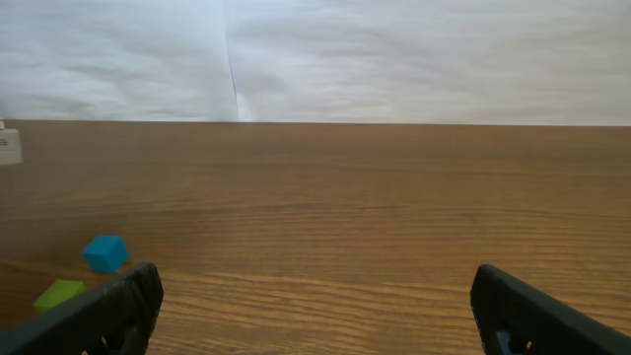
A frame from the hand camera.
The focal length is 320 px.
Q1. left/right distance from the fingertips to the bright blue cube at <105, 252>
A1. From here, 212 millimetres to the left.

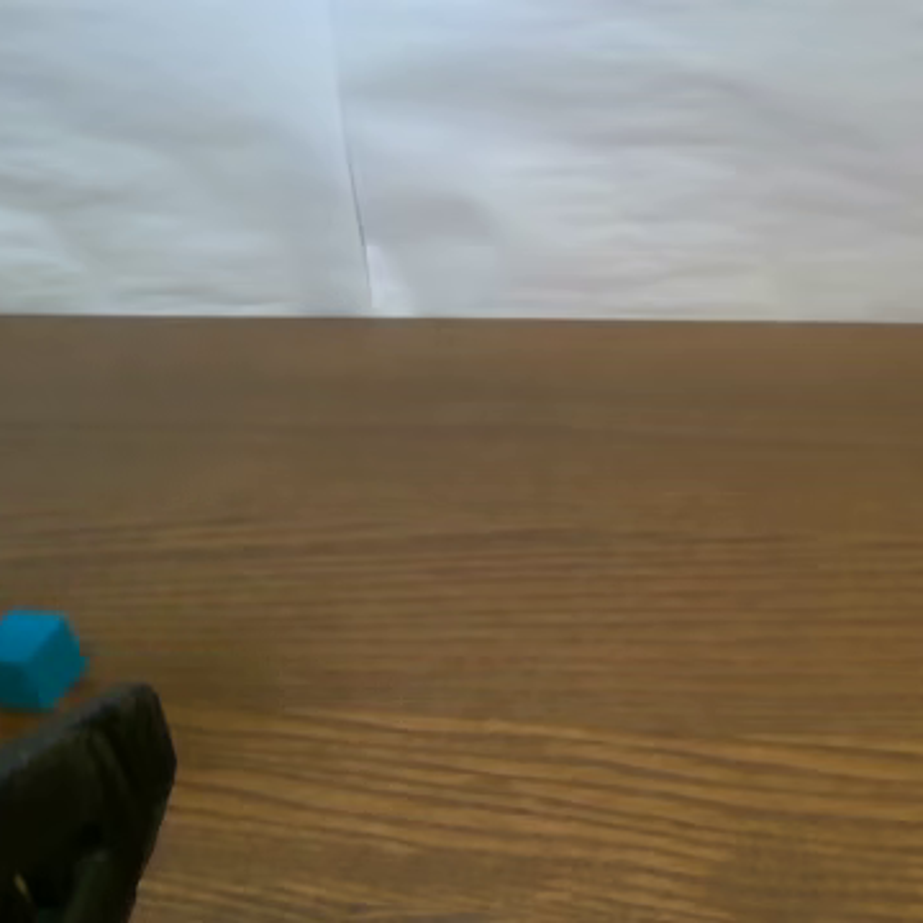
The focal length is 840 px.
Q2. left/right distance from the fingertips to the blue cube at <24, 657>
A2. From here, 212 millimetres to the left.

